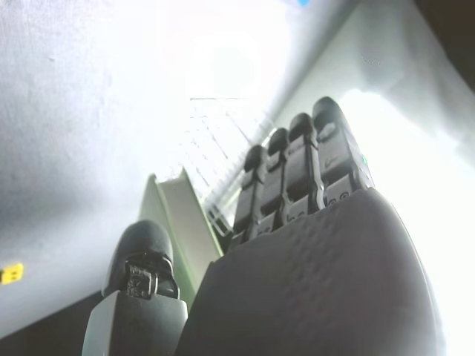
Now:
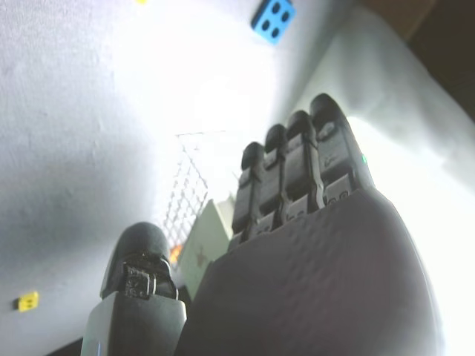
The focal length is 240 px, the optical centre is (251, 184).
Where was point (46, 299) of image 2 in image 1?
[31, 270]
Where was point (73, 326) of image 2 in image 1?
[56, 297]
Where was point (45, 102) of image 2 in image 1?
[53, 47]
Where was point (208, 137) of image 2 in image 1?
[219, 104]
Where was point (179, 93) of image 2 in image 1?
[199, 51]
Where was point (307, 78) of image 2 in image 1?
[323, 47]
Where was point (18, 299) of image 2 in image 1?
[1, 271]
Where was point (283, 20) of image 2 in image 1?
out of view
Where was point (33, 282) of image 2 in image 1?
[18, 253]
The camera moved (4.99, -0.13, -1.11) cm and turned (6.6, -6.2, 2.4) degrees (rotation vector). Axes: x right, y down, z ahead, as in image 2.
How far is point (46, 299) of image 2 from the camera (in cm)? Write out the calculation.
Match in image 1: (31, 270)
Lens distortion: small
With the camera's turn undone = (31, 270) rotated by (-6.6, 6.2, -2.4) degrees = (70, 302)
Parallax in x = 70 − 46 = 24 px
Pixels from centre = 70 − 251 = -181 px
Depth = (focal length × move right − pixels from centre × move ahead) / parallax = (240 × 4.99 − (-181) × (-1.11)) / 24 = (1197.6 − 200.91) / 24 = 996.69 / 24 = 41.5 cm
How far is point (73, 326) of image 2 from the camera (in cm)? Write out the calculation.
Match in image 1: (56, 297)
Lens distortion: small
With the camera's turn undone = (56, 297) rotated by (-6.6, 6.2, -2.4) degrees = (91, 330)
Parallax in x = 91 − 73 = 18 px
Pixels from centre = 91 − 251 = -160 px
Depth = (focal length × move right − pixels from centre × move ahead) / parallax = (240 × 4.99 − (-160) × (-1.11)) / 18 = (1197.6 − 177.6) / 18 = 1020 / 18 = 56.7 cm
